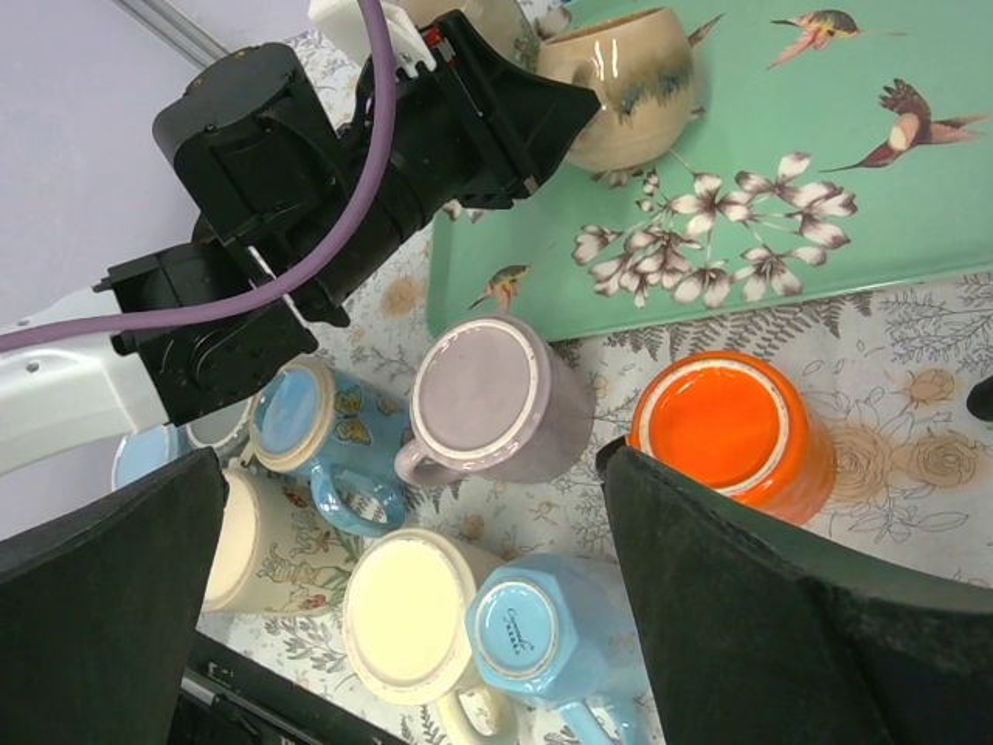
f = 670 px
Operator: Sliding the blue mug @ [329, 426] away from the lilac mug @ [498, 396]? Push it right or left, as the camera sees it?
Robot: Left.
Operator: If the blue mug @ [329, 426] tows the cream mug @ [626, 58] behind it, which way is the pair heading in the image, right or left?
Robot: Left.
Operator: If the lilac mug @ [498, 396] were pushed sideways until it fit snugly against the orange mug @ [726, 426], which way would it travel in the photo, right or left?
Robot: Right.
